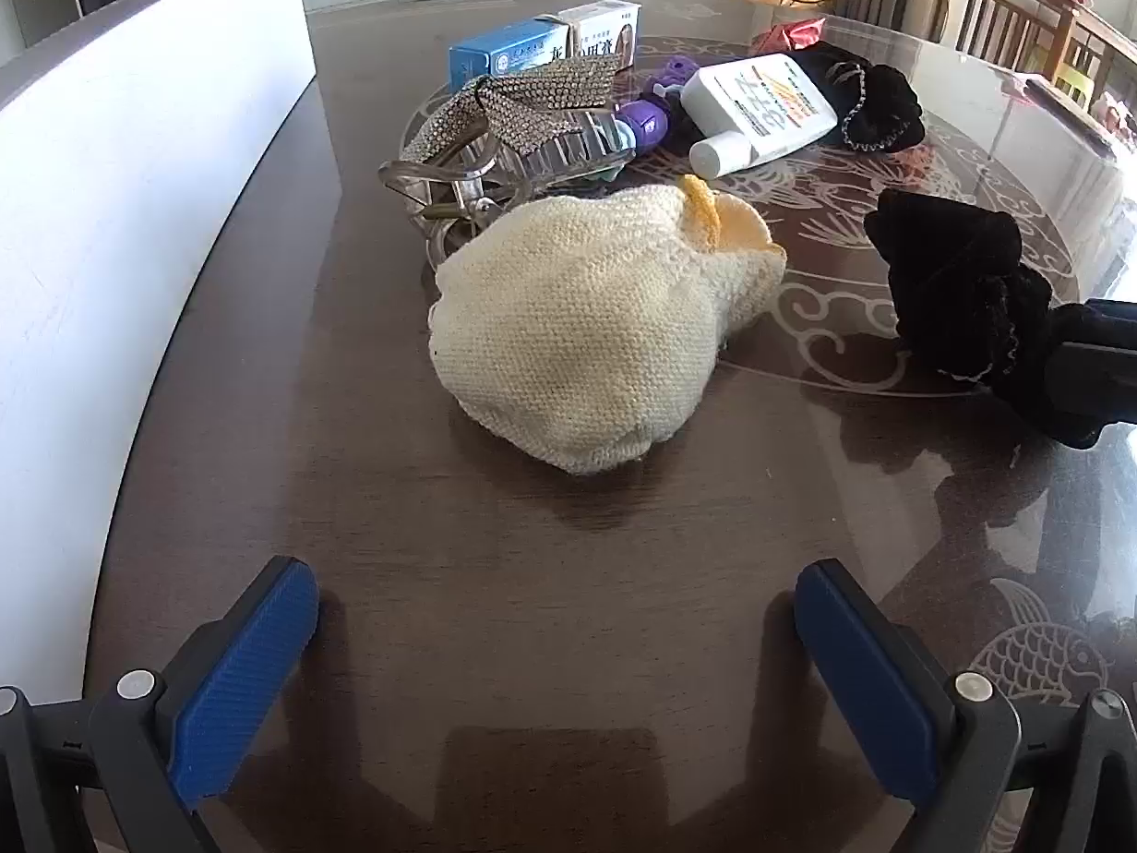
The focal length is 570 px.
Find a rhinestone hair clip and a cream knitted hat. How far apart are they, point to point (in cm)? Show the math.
Rhinestone hair clip: at (512, 139), depth ~ 14.0 cm
Cream knitted hat: at (595, 333), depth ~ 11.0 cm
Gap across the image ~ 6.0 cm
Depth gap = 14.0 - 11.0 = 3.0 cm
Straight-line distance = sqrt(gap across the image**2 + depth gap**2) = sqrt(6.0**2 + 3.0**2) = 6.7 cm
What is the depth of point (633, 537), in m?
0.124
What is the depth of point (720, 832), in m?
0.084
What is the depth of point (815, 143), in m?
0.247
